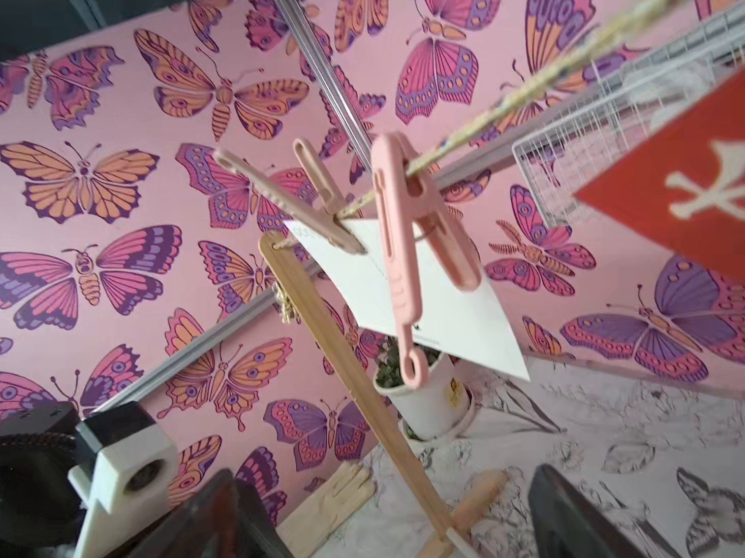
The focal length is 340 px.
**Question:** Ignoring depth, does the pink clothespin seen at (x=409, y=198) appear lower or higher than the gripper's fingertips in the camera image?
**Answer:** higher

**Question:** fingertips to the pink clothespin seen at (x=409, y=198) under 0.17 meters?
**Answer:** yep

